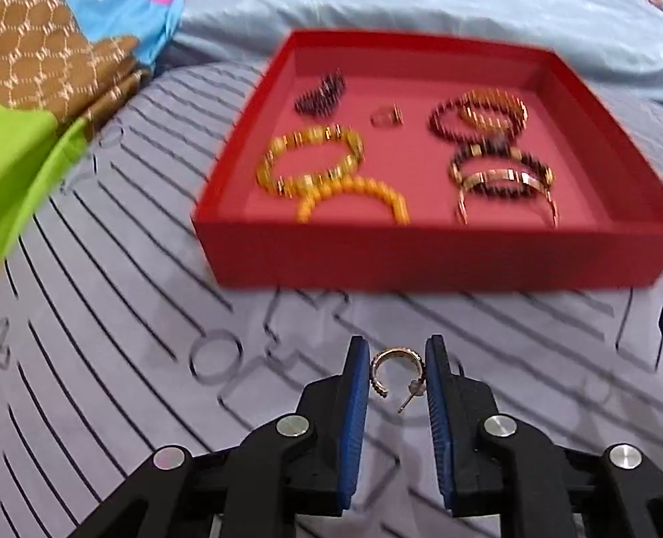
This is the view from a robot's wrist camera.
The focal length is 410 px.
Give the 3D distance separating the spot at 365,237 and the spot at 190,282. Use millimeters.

100 mm

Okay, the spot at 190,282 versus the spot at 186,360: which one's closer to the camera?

The spot at 186,360

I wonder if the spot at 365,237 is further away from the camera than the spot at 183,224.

No

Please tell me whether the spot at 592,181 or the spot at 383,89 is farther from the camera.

The spot at 383,89

